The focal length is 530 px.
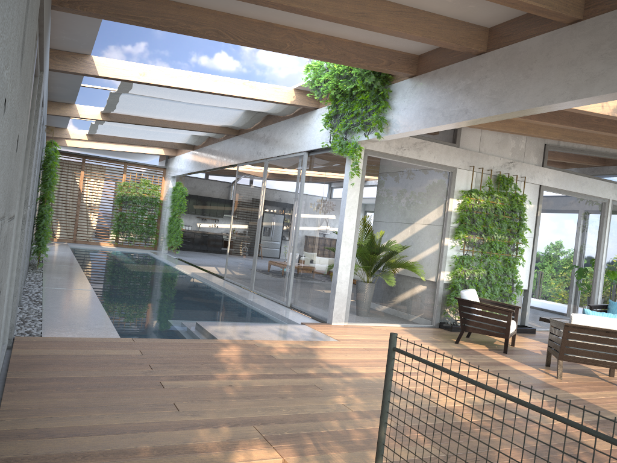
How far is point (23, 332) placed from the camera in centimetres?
538

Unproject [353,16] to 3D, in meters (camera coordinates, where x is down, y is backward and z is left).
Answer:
(-1.97, -4.90, -0.41)

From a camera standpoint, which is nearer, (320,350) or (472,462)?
(472,462)

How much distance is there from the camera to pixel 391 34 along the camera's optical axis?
5214 millimetres

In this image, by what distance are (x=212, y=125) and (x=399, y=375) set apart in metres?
8.78

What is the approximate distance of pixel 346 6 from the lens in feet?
16.0

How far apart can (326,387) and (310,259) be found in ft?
14.4

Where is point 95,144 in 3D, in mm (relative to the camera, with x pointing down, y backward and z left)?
(-2840, -17554, 6997)

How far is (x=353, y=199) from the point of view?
7930 millimetres

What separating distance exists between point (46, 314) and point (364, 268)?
438 centimetres

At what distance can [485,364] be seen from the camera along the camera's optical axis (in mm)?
6349

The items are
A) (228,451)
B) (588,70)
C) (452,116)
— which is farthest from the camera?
(452,116)

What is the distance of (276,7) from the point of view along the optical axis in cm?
467

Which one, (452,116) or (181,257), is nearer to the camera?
(452,116)

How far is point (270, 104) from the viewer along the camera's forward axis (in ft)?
31.4

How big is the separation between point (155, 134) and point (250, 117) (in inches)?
178

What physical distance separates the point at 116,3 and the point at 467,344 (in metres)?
6.07

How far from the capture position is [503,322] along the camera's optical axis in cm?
723

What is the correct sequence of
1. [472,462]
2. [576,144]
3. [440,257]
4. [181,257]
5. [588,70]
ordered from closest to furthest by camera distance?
1. [472,462]
2. [588,70]
3. [440,257]
4. [576,144]
5. [181,257]

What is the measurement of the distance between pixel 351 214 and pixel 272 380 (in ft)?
12.3

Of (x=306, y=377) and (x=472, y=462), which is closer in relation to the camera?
(x=472, y=462)

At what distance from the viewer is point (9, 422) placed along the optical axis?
3.14 metres

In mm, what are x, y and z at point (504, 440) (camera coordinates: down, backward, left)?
(1496, -3817, -1401)
